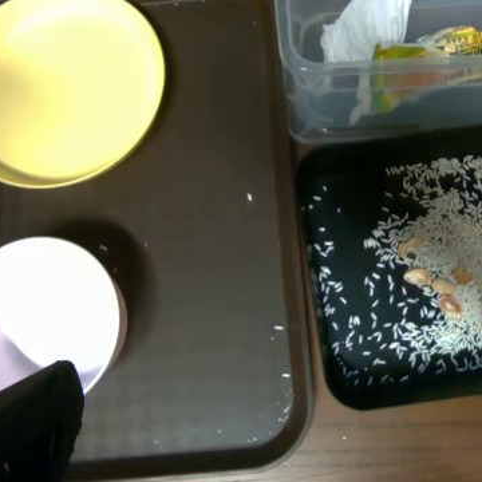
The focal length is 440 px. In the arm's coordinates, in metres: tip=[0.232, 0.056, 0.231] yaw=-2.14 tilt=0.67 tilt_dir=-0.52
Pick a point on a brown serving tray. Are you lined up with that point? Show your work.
Brown serving tray: pixel (181, 218)
Going straight down, the gripper lands at: (298, 362)
Error right in the image ≈ -0.094 m
Error up in the image ≈ 0.111 m
Image right, in the arm's axes = (cos(yaw), sin(yaw)) = (cos(-2.14), sin(-2.14)) = (-0.539, -0.842)
Image up, in the arm's axes = (-sin(yaw), cos(yaw)) = (0.842, -0.539)
Move = error right * image right + error up * image up = -0.094 * (-0.539, -0.842) + 0.111 * (0.842, -0.539) = (0.144, 0.019) m
Target = tip + move = (0.232, 0.056) + (0.144, 0.019) = (0.376, 0.075) m
Distance to move = sqrt(0.144^2 + 0.019^2) = 0.145 m
Lined up (within 0.02 m)? 0.145 >= 0.02, so no
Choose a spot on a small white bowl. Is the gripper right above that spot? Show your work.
Small white bowl: pixel (39, 309)
Going straight down, the gripper lands at: (298, 362)
Error right in the image ≈ -0.201 m
Error up in the image ≈ 0.036 m
Image right, in the arm's axes = (cos(yaw), sin(yaw)) = (cos(-2.14), sin(-2.14)) = (-0.539, -0.842)
Image up, in the arm's axes = (-sin(yaw), cos(yaw)) = (0.842, -0.539)
Move = error right * image right + error up * image up = -0.201 * (-0.539, -0.842) + 0.036 * (0.842, -0.539) = (0.139, 0.150) m
Target = tip + move = (0.232, 0.056) + (0.139, 0.150) = (0.371, 0.206) m
Distance to move = sqrt(0.139^2 + 0.150^2) = 0.205 m
Lined up (within 0.02 m)? 0.205 >= 0.02, so no
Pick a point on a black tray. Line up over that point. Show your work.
Black tray: pixel (346, 168)
Going straight down, the gripper lands at: (298, 362)
Error right in the image ≈ 0.038 m
Error up in the image ≈ 0.151 m
Image right, in the arm's axes = (cos(yaw), sin(yaw)) = (cos(-2.14), sin(-2.14)) = (-0.539, -0.842)
Image up, in the arm's axes = (-sin(yaw), cos(yaw)) = (0.842, -0.539)
Move = error right * image right + error up * image up = 0.038 * (-0.539, -0.842) + 0.151 * (0.842, -0.539) = (0.107, -0.113) m
Target = tip + move = (0.232, 0.056) + (0.107, -0.113) = (0.339, -0.057) m
Distance to move = sqrt(0.107^2 + (-0.113)^2) = 0.156 m
Already lined up (within 0.02 m)? 0.156 >= 0.02, so no
